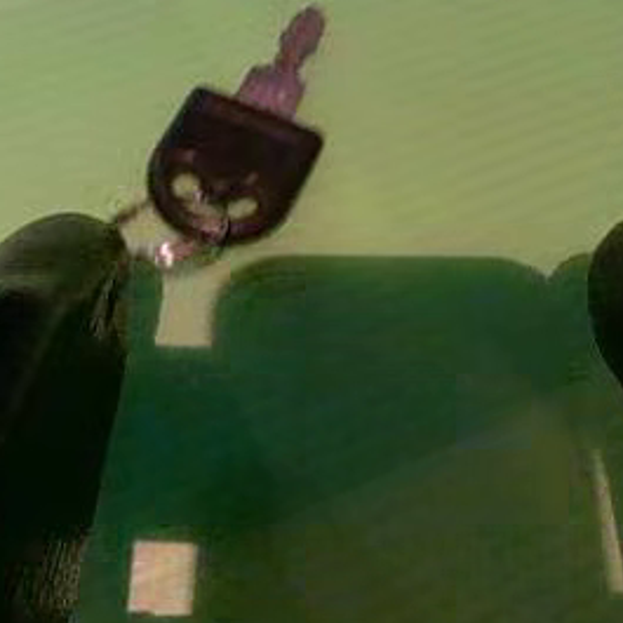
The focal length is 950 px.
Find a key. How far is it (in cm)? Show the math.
Pixel: (236, 156)
Edge pixels: (194, 90), (316, 155)
Span in the image = √((316 − 194)² + (155 − 90)²) = 138 px
Actual span ≈ 1.9 cm
Distance = focal length × actual span ÷ span in the image = 950 × 1.9 ÷ 138 = 13.1 cm
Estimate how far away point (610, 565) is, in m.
0.102
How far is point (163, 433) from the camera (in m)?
0.107
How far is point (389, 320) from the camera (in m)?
0.116
